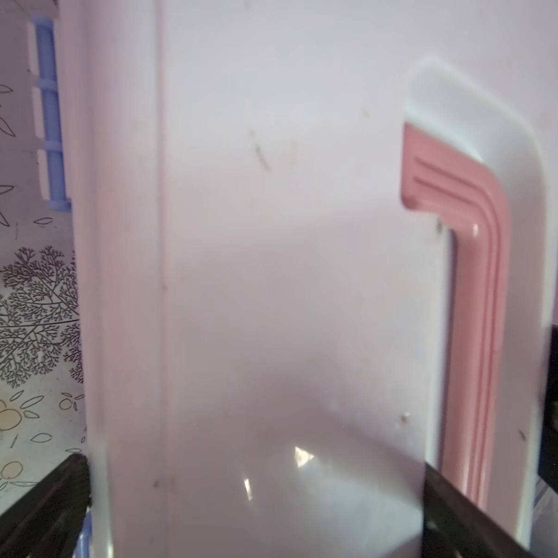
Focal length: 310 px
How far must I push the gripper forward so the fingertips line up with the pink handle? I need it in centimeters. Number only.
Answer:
1.5
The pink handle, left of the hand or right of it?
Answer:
right
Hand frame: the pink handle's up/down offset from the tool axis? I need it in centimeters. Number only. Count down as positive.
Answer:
-7.5
